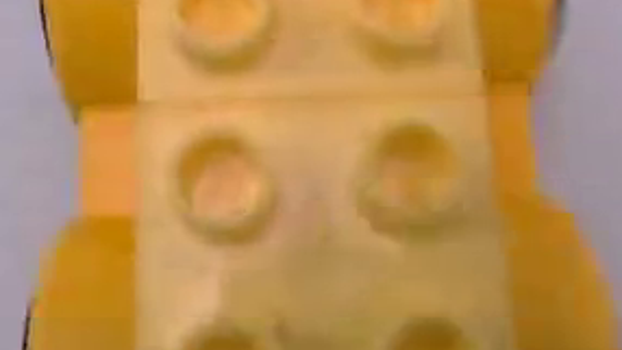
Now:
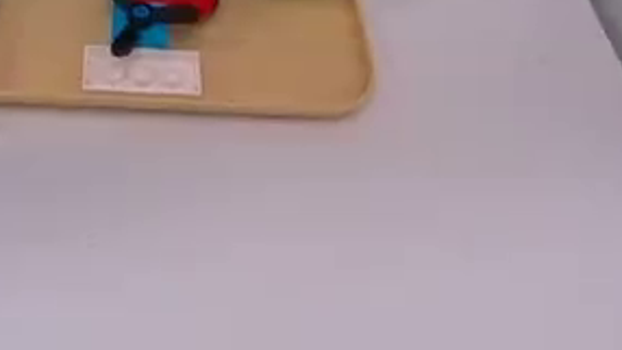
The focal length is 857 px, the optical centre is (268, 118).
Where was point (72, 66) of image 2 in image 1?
out of view
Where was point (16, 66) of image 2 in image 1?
out of view
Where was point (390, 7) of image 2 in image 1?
out of view
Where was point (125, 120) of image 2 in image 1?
out of view
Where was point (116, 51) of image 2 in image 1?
out of view
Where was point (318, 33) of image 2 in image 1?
out of view
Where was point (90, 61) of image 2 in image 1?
out of view
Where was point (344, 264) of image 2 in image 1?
out of view
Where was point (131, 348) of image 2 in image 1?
out of view
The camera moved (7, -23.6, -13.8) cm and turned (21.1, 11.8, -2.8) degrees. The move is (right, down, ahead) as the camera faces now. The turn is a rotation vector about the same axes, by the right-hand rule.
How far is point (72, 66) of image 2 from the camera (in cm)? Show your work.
Same point in image 1: out of view, so can't triangulate
Estimated depth ~ 48.1 cm
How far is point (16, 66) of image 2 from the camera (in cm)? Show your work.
Same point in image 1: out of view, so can't triangulate
Estimated depth ~ 47.4 cm
